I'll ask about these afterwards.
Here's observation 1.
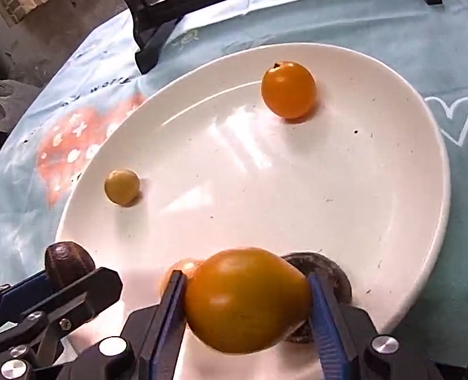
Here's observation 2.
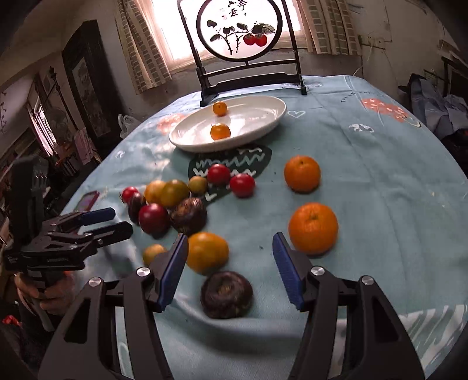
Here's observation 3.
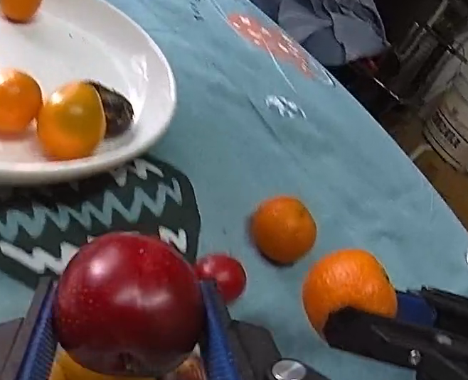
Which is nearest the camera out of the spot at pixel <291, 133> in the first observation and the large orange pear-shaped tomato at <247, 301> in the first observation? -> The large orange pear-shaped tomato at <247, 301> in the first observation, I think.
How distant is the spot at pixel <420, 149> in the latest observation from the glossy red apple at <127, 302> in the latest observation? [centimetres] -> Approximately 140.6 cm.
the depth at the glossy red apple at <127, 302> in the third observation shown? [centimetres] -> The depth is 9.7 cm.
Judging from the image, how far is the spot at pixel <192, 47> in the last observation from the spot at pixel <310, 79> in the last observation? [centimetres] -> Roughly 17.9 cm in a straight line.
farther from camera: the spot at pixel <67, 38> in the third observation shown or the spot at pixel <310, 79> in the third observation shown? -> The more distant is the spot at pixel <310, 79> in the third observation shown.
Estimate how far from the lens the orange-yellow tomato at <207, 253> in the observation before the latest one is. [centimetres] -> Close to 14.5 cm.
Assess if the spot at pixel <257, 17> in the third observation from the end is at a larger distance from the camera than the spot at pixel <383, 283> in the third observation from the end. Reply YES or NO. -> YES
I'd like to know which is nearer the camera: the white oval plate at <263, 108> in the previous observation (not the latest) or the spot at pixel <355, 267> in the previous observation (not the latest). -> That would be the spot at pixel <355, 267> in the previous observation (not the latest).
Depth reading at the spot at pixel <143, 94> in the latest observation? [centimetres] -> Roughly 29.8 cm.
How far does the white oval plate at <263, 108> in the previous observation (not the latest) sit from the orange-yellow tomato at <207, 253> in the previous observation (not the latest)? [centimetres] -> approx 36.4 cm
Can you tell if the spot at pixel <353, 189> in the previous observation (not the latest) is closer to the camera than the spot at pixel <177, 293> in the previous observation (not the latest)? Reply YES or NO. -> NO
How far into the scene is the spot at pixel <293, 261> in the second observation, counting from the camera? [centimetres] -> Depth: 8.4 cm.
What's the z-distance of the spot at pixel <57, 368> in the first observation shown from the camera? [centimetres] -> The camera is 7.3 cm from the spot at pixel <57, 368> in the first observation shown.
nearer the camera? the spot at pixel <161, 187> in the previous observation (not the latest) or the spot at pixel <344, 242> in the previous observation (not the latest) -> The spot at pixel <344, 242> in the previous observation (not the latest) is closest.
